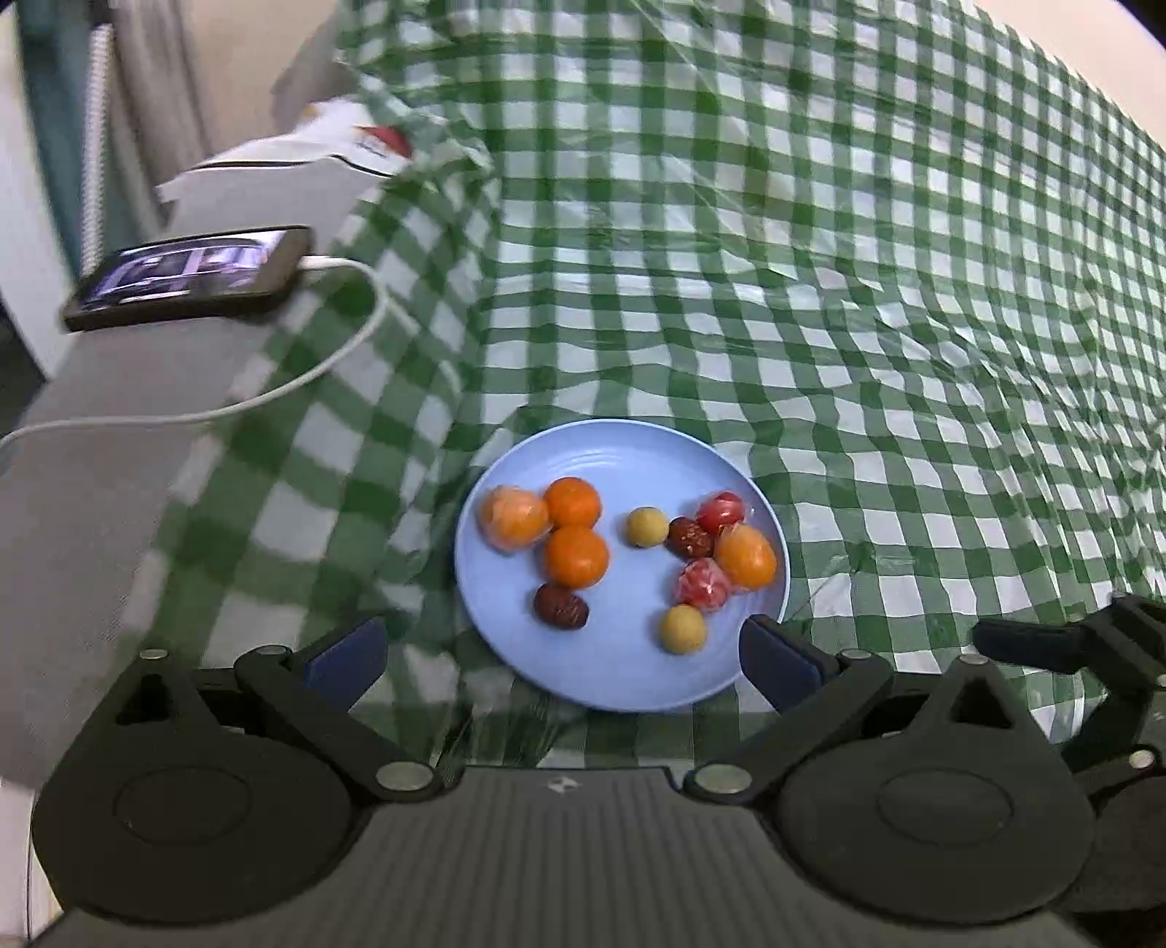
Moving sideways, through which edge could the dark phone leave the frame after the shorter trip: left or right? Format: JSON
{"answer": "left"}
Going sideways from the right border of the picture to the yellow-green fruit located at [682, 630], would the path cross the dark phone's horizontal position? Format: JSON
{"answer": "no"}
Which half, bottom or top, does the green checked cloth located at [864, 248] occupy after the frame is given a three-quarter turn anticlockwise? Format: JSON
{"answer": "bottom"}
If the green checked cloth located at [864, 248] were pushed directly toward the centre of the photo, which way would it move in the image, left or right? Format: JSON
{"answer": "left"}
